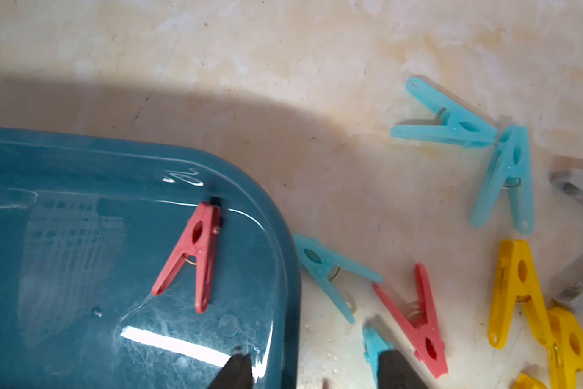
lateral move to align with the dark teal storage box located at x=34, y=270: left 16.8 centimeters
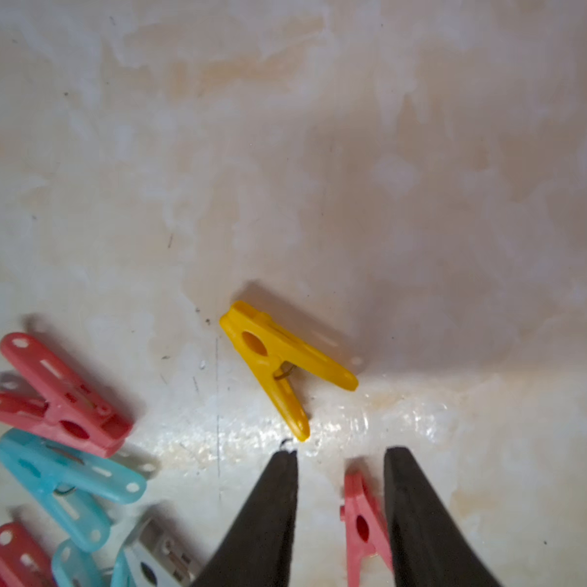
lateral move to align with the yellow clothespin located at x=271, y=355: left 2.9 centimeters
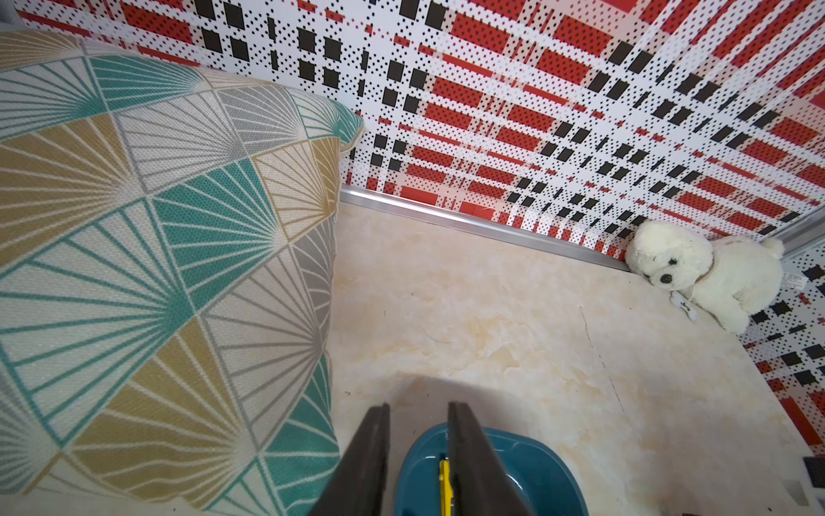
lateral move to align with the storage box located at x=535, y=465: right 11.2 centimeters
